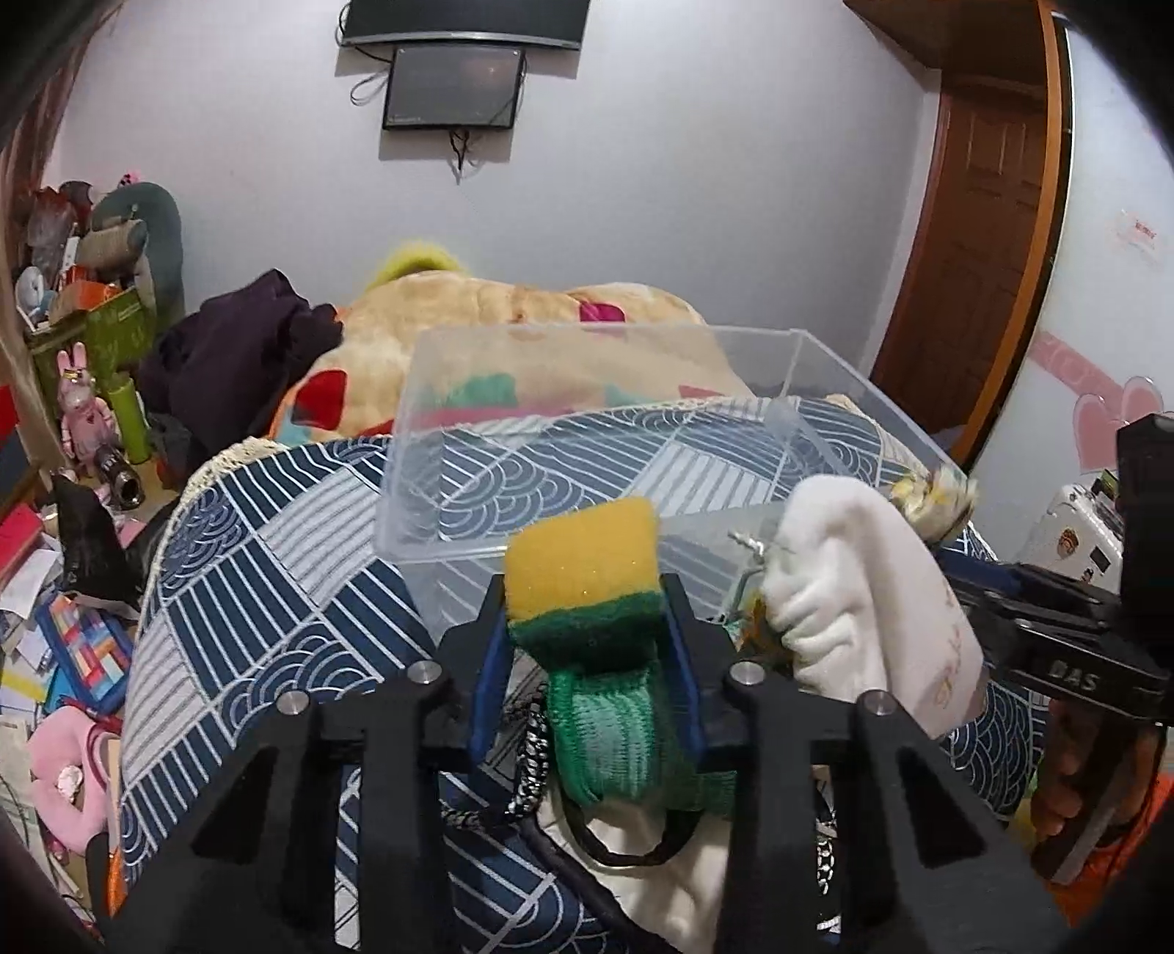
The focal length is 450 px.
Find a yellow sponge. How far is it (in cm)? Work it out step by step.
Pixel: (596, 555)
Opposite edges: (504, 574), (656, 542)
Size in pixels = sqrt((656 - 504)^2 + (574 - 542)^2) = 155 px
Actual size ≈ 3.5 cm
Depth = focal length * actual size / size in pixels = 450 * 3.5 / 155 = 10.2 cm
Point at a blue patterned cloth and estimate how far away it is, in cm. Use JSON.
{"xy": [275, 594], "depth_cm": 17.4}
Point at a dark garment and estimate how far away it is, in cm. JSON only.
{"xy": [221, 369], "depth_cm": 43.2}
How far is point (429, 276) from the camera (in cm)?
71.1
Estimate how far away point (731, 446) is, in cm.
29.2
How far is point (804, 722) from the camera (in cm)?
6.1
